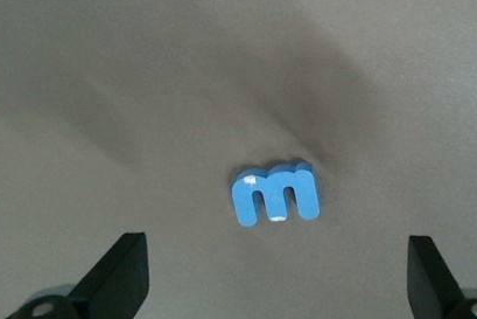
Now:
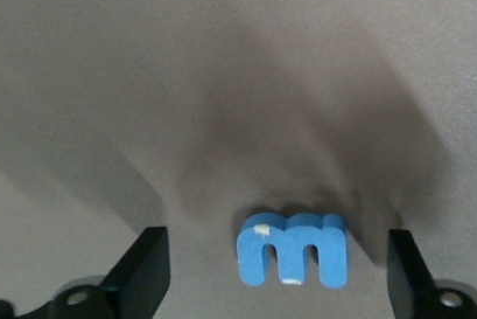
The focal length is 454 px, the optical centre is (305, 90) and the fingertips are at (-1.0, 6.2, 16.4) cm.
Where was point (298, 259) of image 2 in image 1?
[280, 200]
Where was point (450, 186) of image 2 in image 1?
[388, 127]
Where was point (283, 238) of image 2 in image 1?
[267, 184]
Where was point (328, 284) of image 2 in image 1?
[306, 217]
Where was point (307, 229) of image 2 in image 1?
[284, 174]
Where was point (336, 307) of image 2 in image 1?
[316, 237]
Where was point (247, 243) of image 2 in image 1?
[240, 192]
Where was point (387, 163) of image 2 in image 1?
[337, 115]
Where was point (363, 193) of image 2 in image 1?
[322, 142]
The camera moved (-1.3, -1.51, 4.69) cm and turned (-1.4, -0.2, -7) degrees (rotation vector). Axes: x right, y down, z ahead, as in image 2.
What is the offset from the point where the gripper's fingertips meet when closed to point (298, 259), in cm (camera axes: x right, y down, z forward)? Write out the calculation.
Match in image 1: (280, 200)
Lens distortion: small
Corrected for the turn = (280, 200) rotated by (1.4, 0.2, 7) degrees = (269, 185)
Shift in y = 185 - 259 = -74 px
Pixels from centre = 185 - 90 = 95 px
Depth = (focal length * move down - pixels from centre * move ahead) / shift = (454 * (-1.51) - 95 * 4.69) / (-74) = (-685.54 - 445.55) / (-74) = -1131.09 / (-74) = 15.3 cm
Right of the camera = (x - centre x) * depth / focal length = (298 - 305) * 15.3 / 454 = -0.2 cm
Down from the camera = (y - centre y) * depth / focal length = (259 - 90) * 15.3 / 454 = 5.7 cm
From the fingertips = (right, down, depth) - fingertips = (-0.2, 5.7, 15.3) - (-1.0, 6.2, 16.4) = (0.8, -0.5, -1.1) cm
Between the fingers? yes
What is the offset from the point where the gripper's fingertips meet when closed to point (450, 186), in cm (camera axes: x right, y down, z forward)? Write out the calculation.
Match in image 1: (388, 127)
Lens distortion: small
Corrected for the turn = (388, 127) rotated by (1.4, 0.2, 7) degrees = (385, 126)
Shift in x = 385 - 450 = -65 px
Pixels from centre = 385 - 305 = 80 px
Depth = (focal length * move right - pixels from centre * move ahead) / shift = (454 * (-1.3) - 80 * 4.69) / (-65) = (-590.2 - 375.2) / (-65) = -965.4 / (-65) = 14.9 cm
Right of the camera = (x - centre x) * depth / focal length = (450 - 305) * 14.9 / 454 = 4.8 cm
Down from the camera = (y - centre y) * depth / focal length = (186 - 90) * 14.9 / 454 = 3.2 cm
From the fingertips = (right, down, depth) - fingertips = (4.8, 3.2, 14.9) - (-1.0, 6.2, 16.4) = (5.8, -3.0, -1.5) cm
Between the fingers? no
